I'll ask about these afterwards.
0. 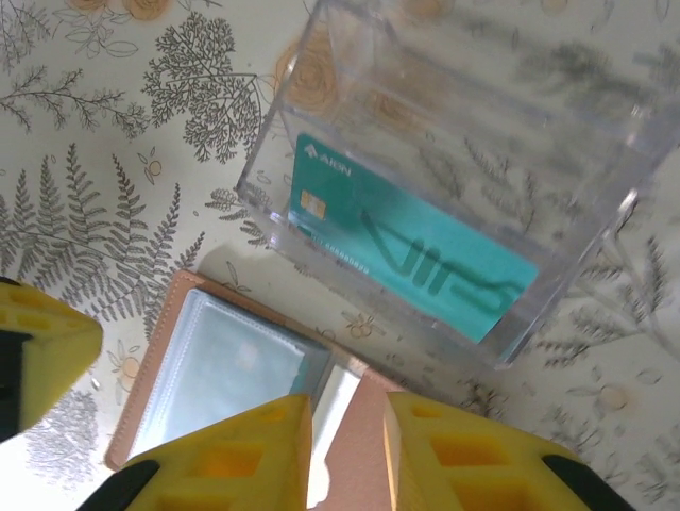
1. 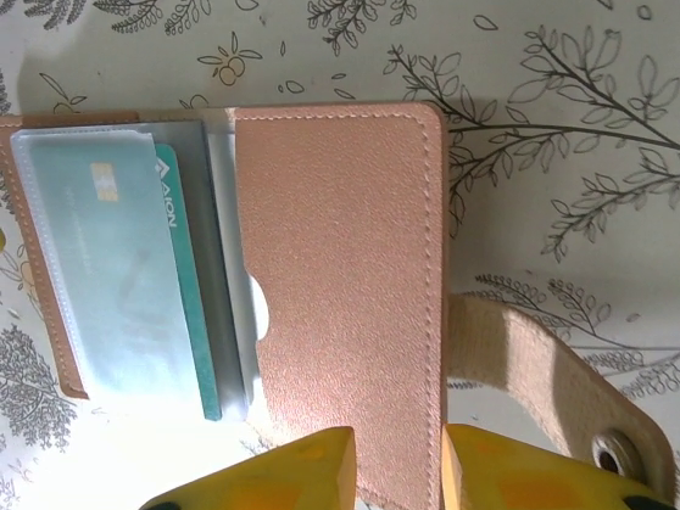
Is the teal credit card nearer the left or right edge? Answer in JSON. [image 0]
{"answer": "right"}
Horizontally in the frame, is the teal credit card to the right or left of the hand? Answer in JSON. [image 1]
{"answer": "left"}
